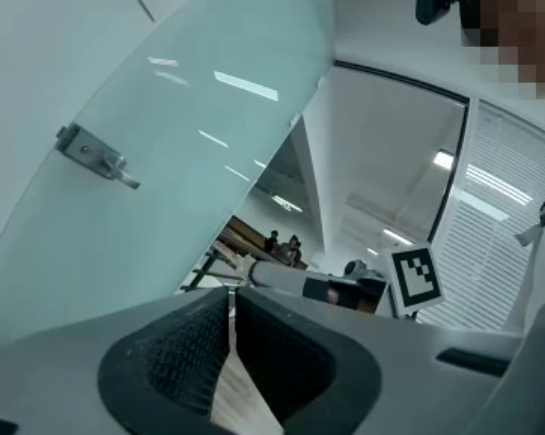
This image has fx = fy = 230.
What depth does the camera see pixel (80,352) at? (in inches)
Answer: 1.9 inches
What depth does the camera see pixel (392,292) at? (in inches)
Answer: 8.4 inches
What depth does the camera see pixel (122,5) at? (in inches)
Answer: 10.9 inches
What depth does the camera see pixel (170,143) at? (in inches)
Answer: 23.8 inches
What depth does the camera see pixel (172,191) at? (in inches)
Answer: 28.3 inches
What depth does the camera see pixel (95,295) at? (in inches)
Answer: 25.3 inches
